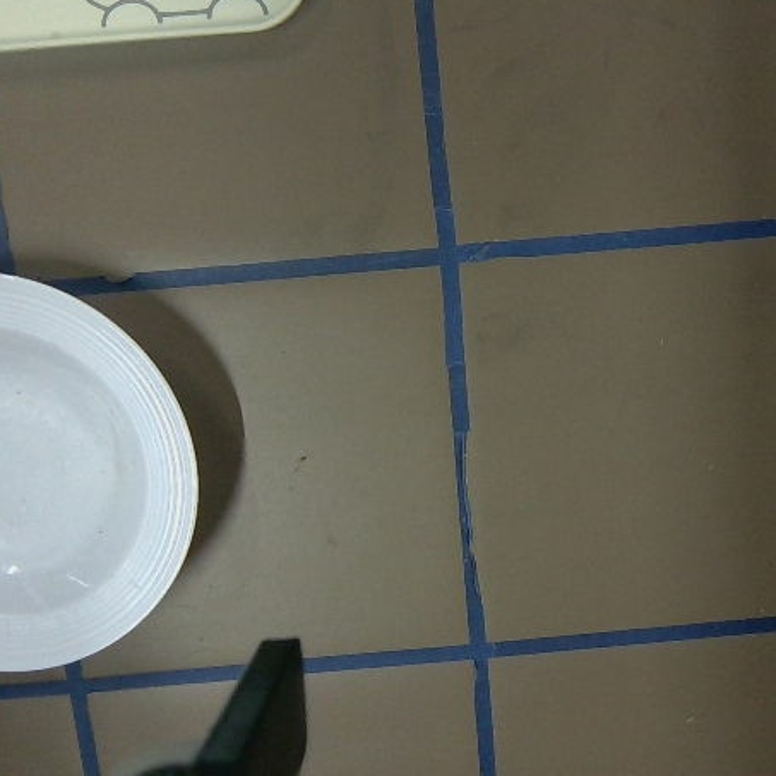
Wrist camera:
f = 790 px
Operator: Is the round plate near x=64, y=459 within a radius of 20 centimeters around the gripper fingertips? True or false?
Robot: False.
